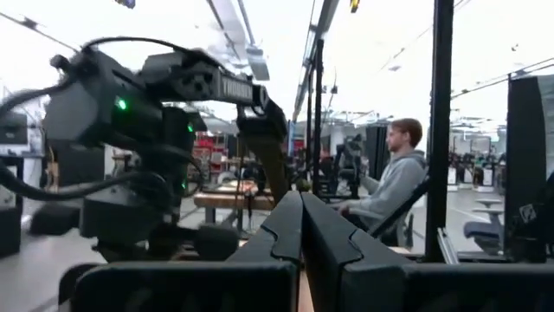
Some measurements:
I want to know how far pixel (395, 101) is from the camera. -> Approximately 4.54 m
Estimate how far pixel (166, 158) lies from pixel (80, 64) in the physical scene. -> Approximately 0.11 m
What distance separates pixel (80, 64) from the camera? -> Approximately 0.22 m
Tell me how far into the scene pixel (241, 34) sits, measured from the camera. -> Approximately 3.61 m
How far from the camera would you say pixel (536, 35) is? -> Approximately 3.16 m
